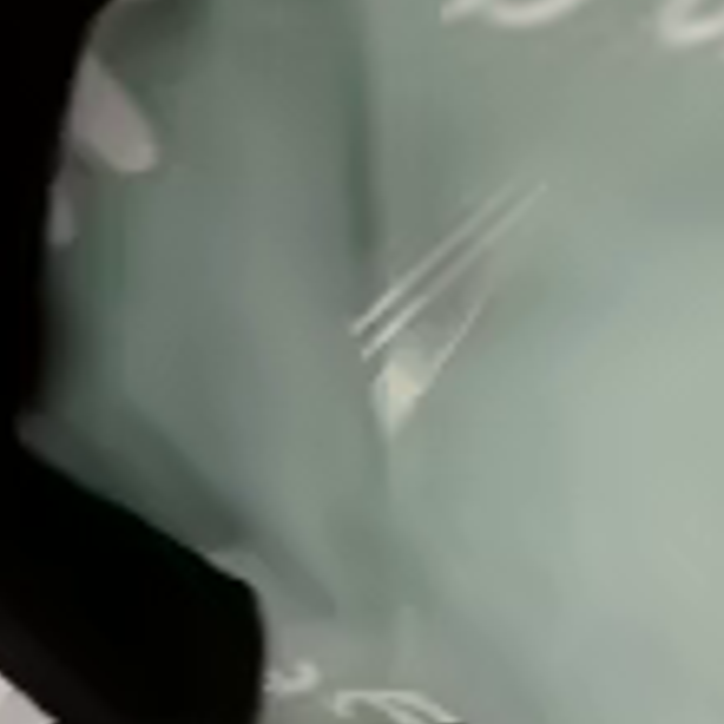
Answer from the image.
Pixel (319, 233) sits 0.199 m from the camera.
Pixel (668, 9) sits 0.166 m from the camera.
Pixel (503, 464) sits 0.201 m from the camera.
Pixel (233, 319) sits 0.212 m from the camera.
